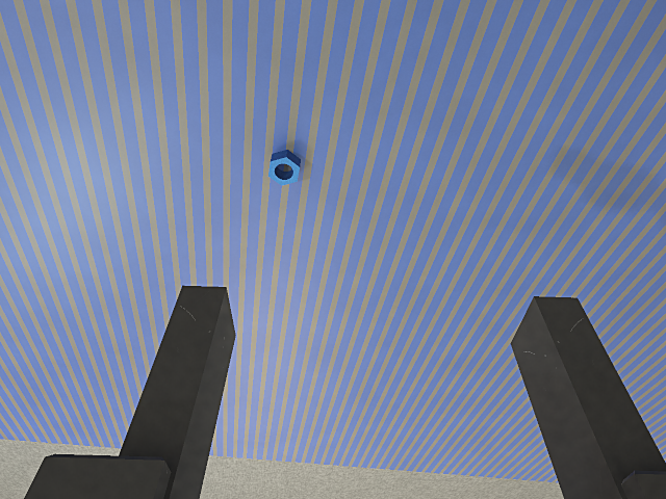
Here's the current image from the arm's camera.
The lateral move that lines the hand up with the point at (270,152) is 7.2cm to the left.
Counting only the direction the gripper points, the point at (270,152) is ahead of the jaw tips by 25.7cm.
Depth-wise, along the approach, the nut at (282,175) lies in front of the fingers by 25.1cm.
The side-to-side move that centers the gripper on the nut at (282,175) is 6.2cm to the left.
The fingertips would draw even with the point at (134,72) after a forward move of 25.6cm.
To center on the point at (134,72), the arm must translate left.
